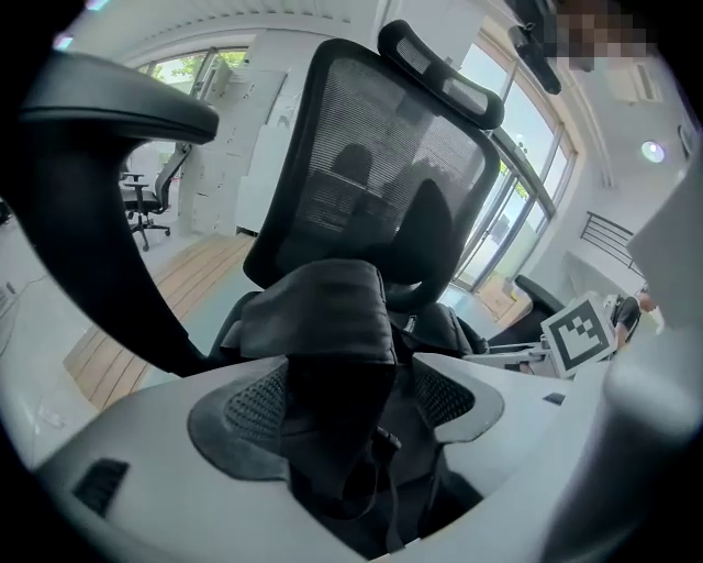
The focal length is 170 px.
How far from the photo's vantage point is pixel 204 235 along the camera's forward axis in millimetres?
1378

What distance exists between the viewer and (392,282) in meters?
0.388

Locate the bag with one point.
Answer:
(331, 364)

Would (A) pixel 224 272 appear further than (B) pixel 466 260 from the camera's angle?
No

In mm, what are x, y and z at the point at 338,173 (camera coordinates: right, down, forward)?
(-26, -187, 270)

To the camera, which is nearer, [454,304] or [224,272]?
[224,272]

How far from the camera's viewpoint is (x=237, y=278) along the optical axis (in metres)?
1.015

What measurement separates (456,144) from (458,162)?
4.4 cm

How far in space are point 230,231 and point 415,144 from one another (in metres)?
1.887

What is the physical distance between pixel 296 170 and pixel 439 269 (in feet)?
1.254

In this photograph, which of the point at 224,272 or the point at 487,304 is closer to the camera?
the point at 224,272

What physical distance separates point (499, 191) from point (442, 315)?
330.6 centimetres

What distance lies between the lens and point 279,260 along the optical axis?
300mm

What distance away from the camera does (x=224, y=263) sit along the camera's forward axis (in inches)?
43.21

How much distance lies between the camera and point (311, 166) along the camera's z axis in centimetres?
25.3

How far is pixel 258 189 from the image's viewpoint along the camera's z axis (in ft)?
4.321

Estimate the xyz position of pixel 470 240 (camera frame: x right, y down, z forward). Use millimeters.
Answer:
(2038, -644, 2508)

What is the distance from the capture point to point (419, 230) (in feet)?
1.124
